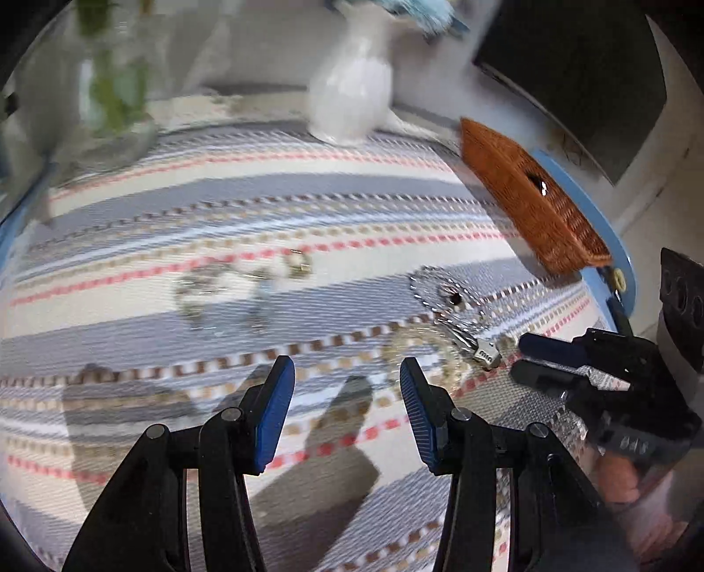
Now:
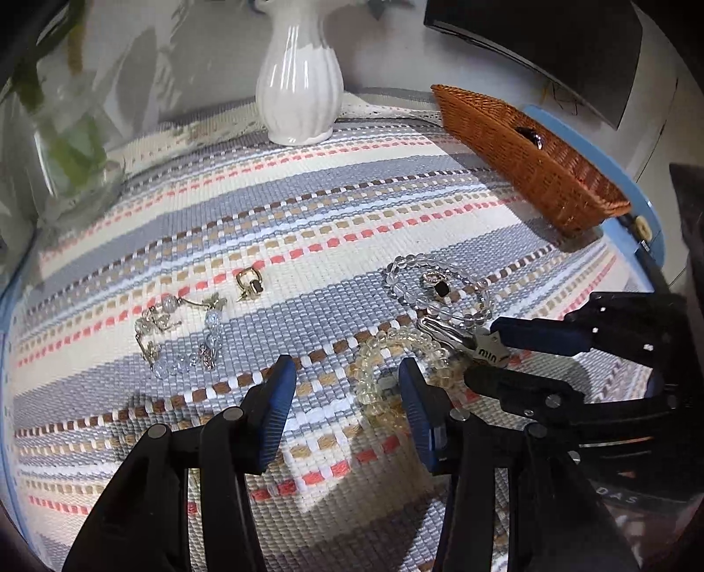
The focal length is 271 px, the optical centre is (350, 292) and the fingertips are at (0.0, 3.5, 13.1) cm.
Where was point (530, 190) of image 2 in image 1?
[527, 230]
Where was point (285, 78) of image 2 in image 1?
[344, 82]
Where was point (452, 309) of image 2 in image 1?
[460, 317]
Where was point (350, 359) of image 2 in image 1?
[383, 343]
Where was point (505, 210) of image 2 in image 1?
[504, 243]
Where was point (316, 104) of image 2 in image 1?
[364, 113]
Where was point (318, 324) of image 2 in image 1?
[357, 310]
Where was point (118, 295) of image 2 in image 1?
[151, 248]
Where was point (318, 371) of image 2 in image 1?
[357, 349]
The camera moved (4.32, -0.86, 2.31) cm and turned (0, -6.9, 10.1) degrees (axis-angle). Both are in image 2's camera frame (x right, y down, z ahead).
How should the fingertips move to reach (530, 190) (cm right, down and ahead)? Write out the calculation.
Same point in image 1: (527, 230)
Lens distortion: too large to triangulate
Depth ≈ 23.1 cm
Right of the camera ≈ 19.5 cm
Down from the camera ≈ -11.1 cm
Offset = (right, down, depth) - fingertips = (19.5, -11.1, 23.1) - (0.0, 3.5, 13.1) = (19.5, -14.6, 10.0) cm
Between the fingers? no
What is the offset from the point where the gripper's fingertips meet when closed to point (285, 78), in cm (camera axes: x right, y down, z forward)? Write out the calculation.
Same point in image 1: (344, 82)
Lens distortion: too large to triangulate
Depth ≈ 18.7 cm
Right of the camera ≈ -6.0 cm
Down from the camera ≈ -19.9 cm
Offset = (right, down, depth) - fingertips = (-6.0, -19.9, 18.7) - (0.0, 3.5, 13.1) = (-6.0, -23.4, 5.6) cm
Between the fingers? no
